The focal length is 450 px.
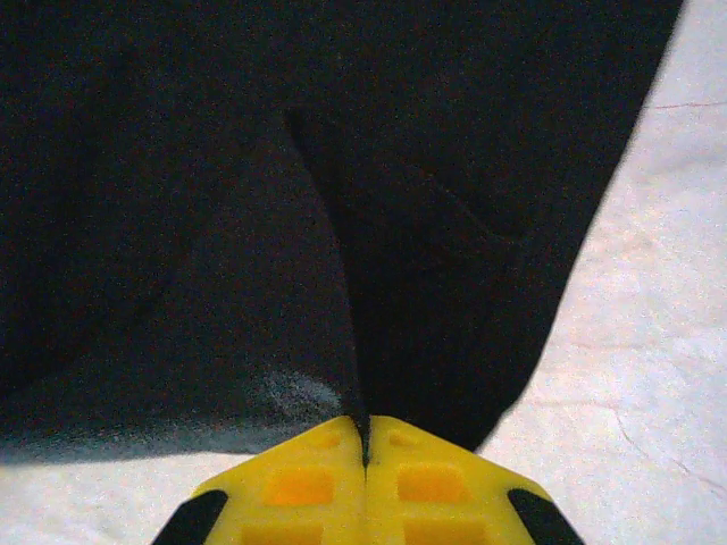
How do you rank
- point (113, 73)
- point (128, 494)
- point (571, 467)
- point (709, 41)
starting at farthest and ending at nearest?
point (128, 494) > point (571, 467) > point (113, 73) > point (709, 41)

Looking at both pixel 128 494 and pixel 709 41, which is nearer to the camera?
pixel 709 41

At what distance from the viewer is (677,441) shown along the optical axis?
0.173m

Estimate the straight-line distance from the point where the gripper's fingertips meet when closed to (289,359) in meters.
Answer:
0.079

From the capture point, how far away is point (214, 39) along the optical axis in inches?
5.85

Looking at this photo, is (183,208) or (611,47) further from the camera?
(183,208)

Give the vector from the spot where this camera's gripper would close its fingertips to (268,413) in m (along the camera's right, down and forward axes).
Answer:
(-0.036, 0.019, 0.081)

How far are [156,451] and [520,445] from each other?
6.19 inches

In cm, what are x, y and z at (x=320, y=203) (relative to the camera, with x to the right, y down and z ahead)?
(-1.3, -2.5, 15.8)

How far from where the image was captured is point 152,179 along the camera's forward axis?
165mm

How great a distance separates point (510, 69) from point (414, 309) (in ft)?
0.285

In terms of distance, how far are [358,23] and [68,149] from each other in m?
0.115

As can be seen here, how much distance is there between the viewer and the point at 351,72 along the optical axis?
0.146 m

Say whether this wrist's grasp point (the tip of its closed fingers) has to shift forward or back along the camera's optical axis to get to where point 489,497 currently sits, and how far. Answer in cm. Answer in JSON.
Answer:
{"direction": "back", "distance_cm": 3.2}

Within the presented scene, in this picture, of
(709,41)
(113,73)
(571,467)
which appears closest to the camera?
(709,41)

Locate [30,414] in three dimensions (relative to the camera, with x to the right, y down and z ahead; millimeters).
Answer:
(-141, 60, 189)

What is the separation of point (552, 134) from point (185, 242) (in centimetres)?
13.6

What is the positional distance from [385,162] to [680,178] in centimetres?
9.8

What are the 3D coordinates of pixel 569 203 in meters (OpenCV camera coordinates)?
(0.072, -0.024, 0.152)

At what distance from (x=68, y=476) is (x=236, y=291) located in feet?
0.443

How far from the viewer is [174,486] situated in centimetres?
20.5

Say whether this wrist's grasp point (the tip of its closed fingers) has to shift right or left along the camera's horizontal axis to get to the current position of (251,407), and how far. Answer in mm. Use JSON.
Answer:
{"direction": "left", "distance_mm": 43}

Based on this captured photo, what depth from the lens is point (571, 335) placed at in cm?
16.5

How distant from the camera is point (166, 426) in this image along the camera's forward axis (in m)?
0.184

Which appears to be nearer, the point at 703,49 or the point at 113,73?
the point at 703,49

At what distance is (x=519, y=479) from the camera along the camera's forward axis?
66 millimetres

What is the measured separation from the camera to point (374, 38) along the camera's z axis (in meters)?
0.142
